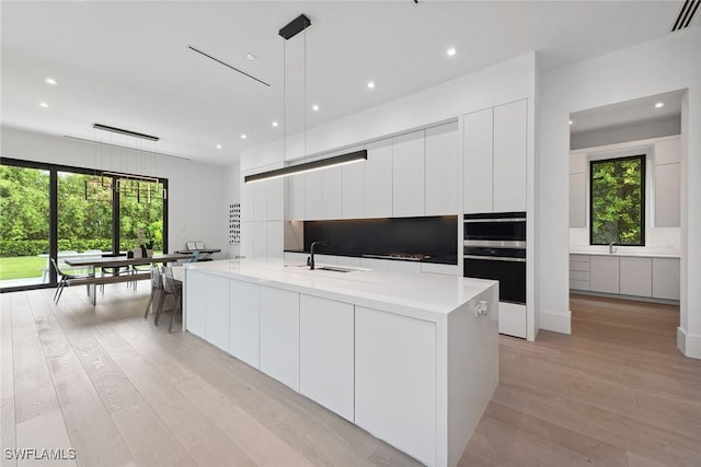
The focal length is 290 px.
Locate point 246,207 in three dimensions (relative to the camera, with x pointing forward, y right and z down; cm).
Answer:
(684, -241, -61)

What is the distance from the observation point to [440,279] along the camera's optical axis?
2.35m

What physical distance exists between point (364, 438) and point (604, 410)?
161cm

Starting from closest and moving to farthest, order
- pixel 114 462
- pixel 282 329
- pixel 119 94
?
pixel 114 462, pixel 282 329, pixel 119 94

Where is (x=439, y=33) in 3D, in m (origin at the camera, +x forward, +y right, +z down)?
(2.80, 0.85, -1.91)

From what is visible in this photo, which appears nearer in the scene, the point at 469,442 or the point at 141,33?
the point at 469,442

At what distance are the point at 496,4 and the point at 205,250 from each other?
7385 millimetres

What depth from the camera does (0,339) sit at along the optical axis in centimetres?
317

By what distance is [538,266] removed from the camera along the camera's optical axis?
11.3 feet

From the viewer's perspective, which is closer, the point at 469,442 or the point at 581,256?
the point at 469,442

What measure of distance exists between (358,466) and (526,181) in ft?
9.93

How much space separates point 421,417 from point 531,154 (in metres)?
2.86

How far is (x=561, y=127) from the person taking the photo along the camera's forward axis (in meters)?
3.44

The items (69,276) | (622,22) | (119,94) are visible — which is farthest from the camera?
(69,276)

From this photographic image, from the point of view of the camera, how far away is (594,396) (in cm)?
211

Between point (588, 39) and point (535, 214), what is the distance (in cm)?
177

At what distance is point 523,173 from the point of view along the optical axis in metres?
3.16

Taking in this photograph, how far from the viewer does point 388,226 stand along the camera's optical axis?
5.02m

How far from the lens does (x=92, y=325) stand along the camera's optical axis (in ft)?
12.1

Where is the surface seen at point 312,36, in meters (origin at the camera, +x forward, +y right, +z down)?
(2.84, -0.36, -1.90)

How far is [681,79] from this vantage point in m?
2.83

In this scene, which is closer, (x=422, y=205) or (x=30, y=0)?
(x=30, y=0)

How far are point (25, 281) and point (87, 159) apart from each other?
2.69 m
